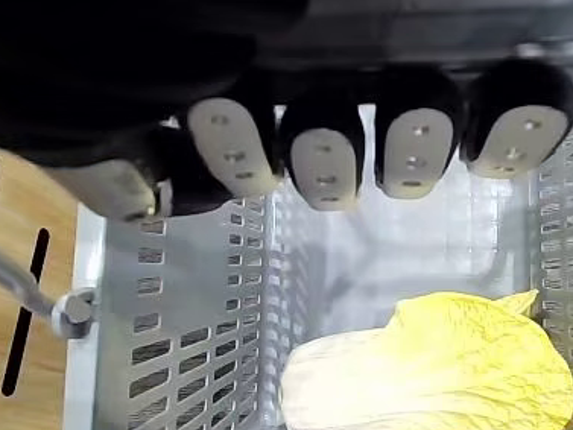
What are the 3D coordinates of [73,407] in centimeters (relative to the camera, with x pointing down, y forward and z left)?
(7.2, 17.8, 7.9)

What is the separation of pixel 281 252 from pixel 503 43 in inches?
12.35

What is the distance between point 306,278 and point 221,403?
122mm

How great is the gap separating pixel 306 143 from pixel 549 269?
0.268 meters

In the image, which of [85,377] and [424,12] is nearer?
[424,12]

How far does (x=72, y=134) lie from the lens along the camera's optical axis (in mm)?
66

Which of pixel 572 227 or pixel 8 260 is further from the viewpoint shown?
pixel 572 227

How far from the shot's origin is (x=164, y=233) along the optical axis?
223mm

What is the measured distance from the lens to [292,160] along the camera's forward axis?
0.277ft

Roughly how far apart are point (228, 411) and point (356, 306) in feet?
0.408

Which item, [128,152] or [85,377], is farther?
[85,377]

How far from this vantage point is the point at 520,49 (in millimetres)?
70

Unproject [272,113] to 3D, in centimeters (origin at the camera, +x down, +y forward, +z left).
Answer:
(-1.9, 8.4, 0.2)

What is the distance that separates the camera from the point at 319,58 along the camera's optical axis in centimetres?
7.5

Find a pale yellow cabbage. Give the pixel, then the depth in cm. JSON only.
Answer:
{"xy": [440, 379], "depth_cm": 29.2}

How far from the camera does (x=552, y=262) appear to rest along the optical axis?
0.924 feet

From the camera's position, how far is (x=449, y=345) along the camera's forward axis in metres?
0.294

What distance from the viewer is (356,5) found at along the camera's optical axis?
6.5 cm
